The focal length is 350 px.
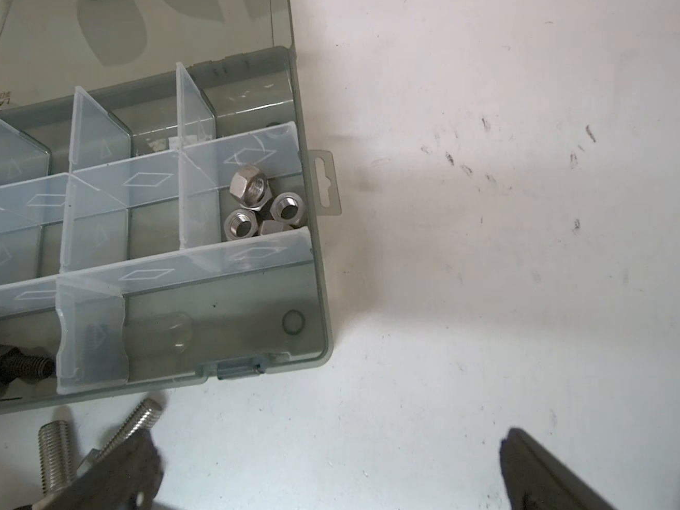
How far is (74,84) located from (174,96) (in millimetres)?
132

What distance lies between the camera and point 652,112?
0.848 ft

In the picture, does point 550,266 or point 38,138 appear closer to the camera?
point 550,266

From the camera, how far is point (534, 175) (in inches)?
9.87

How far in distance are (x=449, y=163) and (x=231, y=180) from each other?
15.7 cm

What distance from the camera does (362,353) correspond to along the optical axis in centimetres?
22.5

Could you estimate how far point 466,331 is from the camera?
225 mm

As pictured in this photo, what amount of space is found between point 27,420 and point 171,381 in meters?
0.14

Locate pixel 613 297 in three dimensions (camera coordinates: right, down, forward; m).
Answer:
(0.169, 0.025, 0.225)

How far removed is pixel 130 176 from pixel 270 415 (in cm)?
17.3

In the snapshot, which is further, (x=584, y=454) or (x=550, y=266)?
(x=550, y=266)

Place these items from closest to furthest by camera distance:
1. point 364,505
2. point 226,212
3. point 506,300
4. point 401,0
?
point 364,505 < point 506,300 < point 226,212 < point 401,0

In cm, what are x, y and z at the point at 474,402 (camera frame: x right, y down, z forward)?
(8.0, 8.2, 21.3)

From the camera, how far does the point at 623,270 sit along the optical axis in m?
0.23

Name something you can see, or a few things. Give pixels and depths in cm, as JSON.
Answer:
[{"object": "black screw", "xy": [7, 368], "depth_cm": 22.4}, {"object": "organizer case", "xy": [240, 335], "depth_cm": 23.1}, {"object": "silver nuts", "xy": [258, 203], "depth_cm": 24.4}]

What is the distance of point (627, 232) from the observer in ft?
0.77

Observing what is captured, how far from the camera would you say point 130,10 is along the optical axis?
32.5cm

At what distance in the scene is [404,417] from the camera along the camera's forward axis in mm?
213
